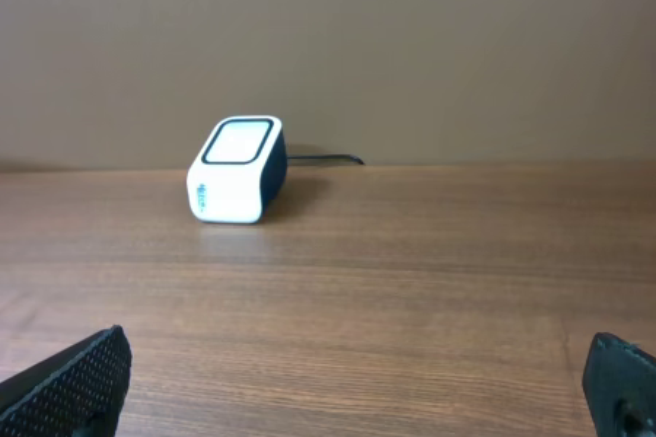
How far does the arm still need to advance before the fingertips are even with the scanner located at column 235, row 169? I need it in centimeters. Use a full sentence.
Along where the gripper points, the separation between its tips and the scanner located at column 235, row 169 is 40.0 centimeters.

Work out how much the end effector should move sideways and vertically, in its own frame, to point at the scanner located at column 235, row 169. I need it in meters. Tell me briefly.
Go 0.135 meters to the left and 0.132 meters down.

